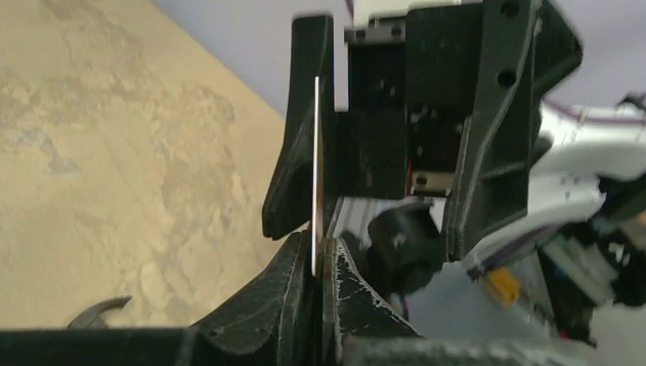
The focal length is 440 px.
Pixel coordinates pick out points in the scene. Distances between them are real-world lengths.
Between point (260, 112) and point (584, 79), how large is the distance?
496 millimetres

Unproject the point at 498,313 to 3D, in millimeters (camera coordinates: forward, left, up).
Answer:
(823, -333, -246)

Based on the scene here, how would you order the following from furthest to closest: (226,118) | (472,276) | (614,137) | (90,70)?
(472,276) → (226,118) → (90,70) → (614,137)

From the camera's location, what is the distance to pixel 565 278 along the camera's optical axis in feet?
4.335

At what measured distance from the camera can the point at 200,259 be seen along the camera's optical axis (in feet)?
1.463

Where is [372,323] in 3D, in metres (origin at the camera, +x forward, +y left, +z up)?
(0.077, -0.009, -0.024)

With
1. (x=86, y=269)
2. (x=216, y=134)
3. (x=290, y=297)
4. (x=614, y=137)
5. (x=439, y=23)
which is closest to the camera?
(x=290, y=297)

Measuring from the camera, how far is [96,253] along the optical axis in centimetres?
37.8

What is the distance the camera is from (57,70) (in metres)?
0.469

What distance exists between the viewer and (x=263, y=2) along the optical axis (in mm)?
673

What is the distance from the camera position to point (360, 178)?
0.242m

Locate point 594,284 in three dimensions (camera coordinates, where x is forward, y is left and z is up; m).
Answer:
(1.289, -0.820, -0.306)

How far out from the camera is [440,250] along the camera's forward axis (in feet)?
1.539

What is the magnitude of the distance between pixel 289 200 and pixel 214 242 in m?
0.308

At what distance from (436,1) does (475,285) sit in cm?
70.5

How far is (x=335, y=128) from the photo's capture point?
0.775 ft

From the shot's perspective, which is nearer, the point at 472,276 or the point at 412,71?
the point at 412,71

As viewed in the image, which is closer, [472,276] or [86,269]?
[86,269]

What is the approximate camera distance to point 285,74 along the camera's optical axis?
0.726 metres

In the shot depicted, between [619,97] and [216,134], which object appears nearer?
[216,134]

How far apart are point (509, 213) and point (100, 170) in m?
0.380

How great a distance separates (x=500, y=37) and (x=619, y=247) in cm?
141.7

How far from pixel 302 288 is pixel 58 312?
30.6cm
